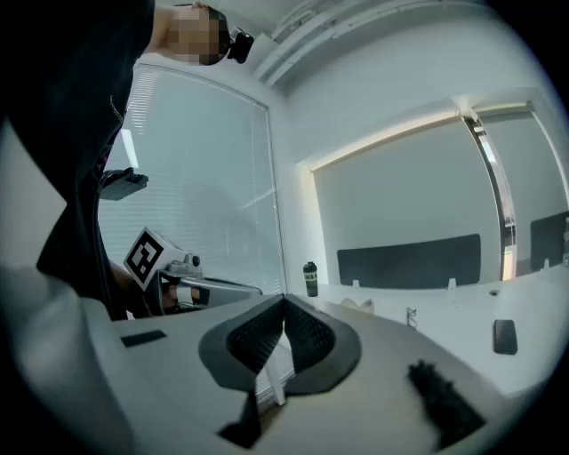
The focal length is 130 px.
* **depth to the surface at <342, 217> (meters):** 1.003
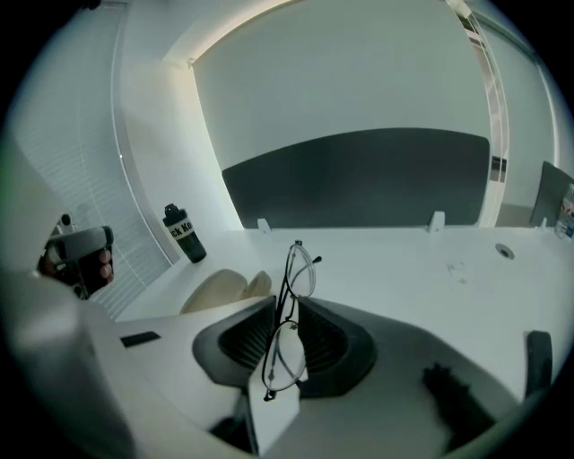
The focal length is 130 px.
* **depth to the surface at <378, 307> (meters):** 0.174
